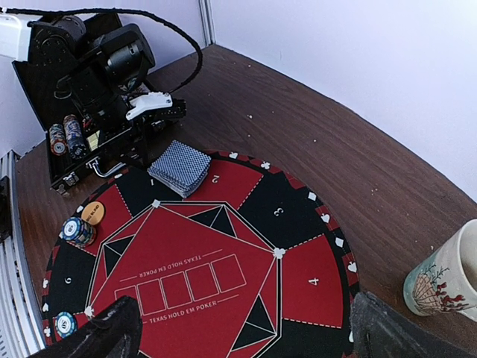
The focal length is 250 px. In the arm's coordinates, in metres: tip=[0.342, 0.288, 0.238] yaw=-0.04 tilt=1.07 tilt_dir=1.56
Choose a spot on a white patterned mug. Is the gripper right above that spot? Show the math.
White patterned mug: at (441, 285)
Going straight down, the gripper lands at: (256, 333)
Offset right in the picture ≈ 0.199 m
Offset up in the picture ≈ 0.012 m
Picture right, in the arm's axes = (cos(yaw), sin(yaw)) = (cos(-0.04), sin(-0.04)) = (0.999, -0.040)
Picture up, in the arm's axes = (-sin(yaw), cos(yaw)) = (0.040, 0.999)
Move = offset right * picture right + offset up * picture up = 0.199 * (0.999, -0.040) + 0.012 * (0.040, 0.999) = (0.199, 0.004) m
New position = tip + move = (0.342, 0.288) + (0.199, 0.004) = (0.541, 0.292) m
Distance to move = sqrt(0.199^2 + 0.004^2) = 0.199 m
Lined up (within 0.02 m)? 0.199 >= 0.02, so no
